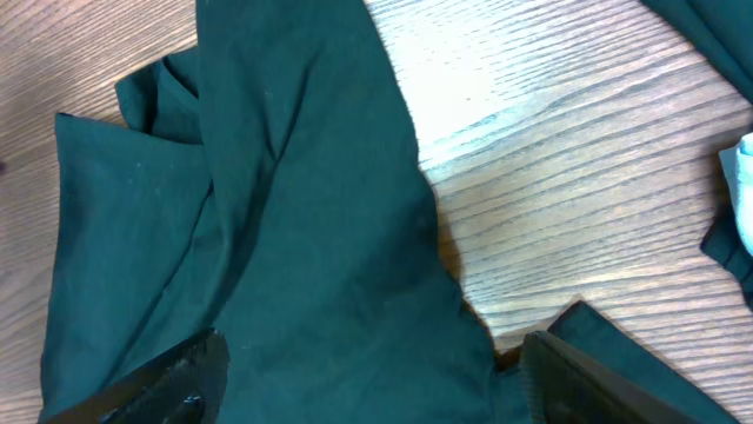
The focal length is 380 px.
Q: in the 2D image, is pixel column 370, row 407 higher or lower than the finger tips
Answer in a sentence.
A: Pixel column 370, row 407 is lower in the 2D image.
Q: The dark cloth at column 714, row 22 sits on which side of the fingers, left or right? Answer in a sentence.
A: The lateral correction needed for the dark cloth at column 714, row 22 is to the right.
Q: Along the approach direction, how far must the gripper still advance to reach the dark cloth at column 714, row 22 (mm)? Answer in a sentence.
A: The forward distance from the fingertips along the gripper's axis to the dark cloth at column 714, row 22 is 157 mm.
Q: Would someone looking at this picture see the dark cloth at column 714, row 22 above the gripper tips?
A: Yes.
